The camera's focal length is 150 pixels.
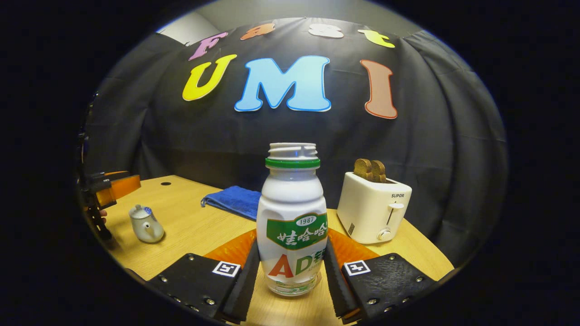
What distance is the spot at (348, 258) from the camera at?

7.3 cm

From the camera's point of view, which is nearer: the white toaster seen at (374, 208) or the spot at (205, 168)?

the white toaster seen at (374, 208)

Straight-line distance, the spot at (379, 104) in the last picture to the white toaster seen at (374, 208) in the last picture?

41.6 cm

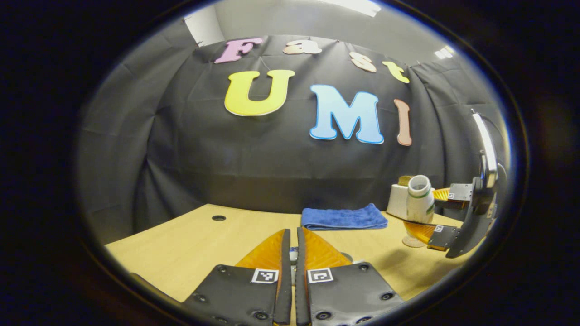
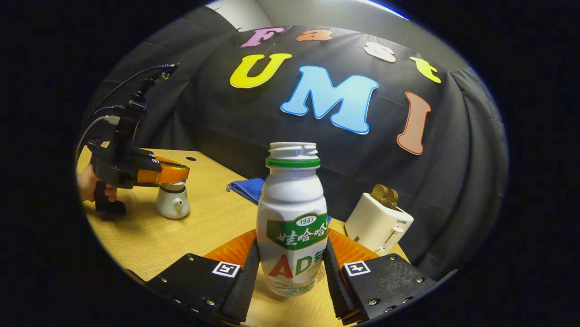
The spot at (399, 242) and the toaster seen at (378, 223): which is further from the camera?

the spot at (399, 242)

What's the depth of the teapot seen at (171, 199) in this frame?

20.2 cm

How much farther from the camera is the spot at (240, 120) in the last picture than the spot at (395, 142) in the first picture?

20.5 cm

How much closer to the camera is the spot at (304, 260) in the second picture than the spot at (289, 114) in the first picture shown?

38.7 cm

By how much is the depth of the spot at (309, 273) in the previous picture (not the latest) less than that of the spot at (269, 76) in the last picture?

49.5 cm

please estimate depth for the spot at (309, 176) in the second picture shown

61.9 cm

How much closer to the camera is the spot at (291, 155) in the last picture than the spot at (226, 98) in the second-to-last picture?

50.1 cm

